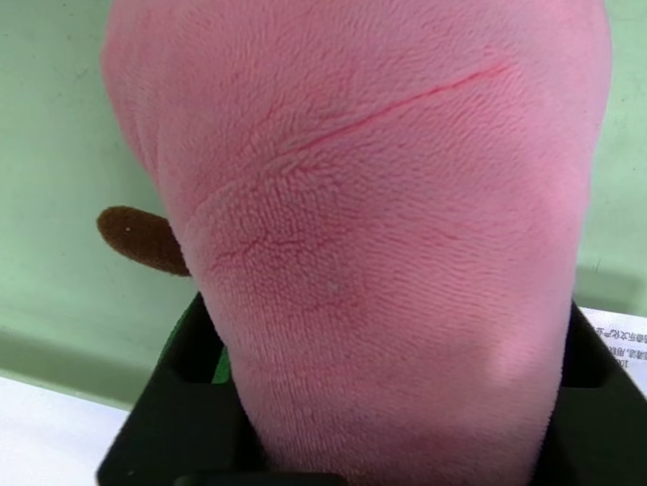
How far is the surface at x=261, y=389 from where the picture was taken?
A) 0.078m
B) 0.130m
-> A) 0.078m
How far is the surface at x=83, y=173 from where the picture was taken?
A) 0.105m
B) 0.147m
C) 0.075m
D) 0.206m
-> B) 0.147m
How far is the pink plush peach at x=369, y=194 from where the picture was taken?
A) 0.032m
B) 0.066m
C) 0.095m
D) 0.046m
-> B) 0.066m
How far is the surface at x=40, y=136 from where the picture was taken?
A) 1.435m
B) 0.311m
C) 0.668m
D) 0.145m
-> D) 0.145m
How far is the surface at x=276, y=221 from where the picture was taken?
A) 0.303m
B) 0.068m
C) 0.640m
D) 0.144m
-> B) 0.068m
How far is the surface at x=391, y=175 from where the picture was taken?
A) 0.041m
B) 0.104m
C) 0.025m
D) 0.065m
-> D) 0.065m
